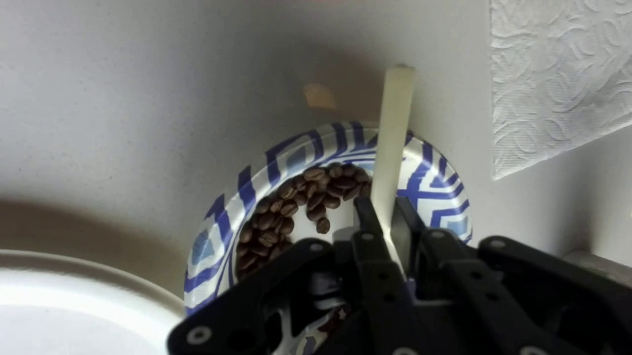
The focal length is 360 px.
Depth estimate for the white spoon at x=393, y=118, please. Report lengths in mm. Roughly is fine.
Answer:
around 149 mm
In the actual world, the point at x=516, y=338 is how far from the white spoon at x=393, y=118? Report lengths in mm. Roughly is fine.
Answer:
around 95 mm
From where the camera stands, is the point at x=529, y=260 or the point at x=517, y=337 closer?
Answer:
the point at x=517, y=337
Which one is farther, camera-wise: the point at x=516, y=338 or the point at x=206, y=158?
Answer:
the point at x=206, y=158
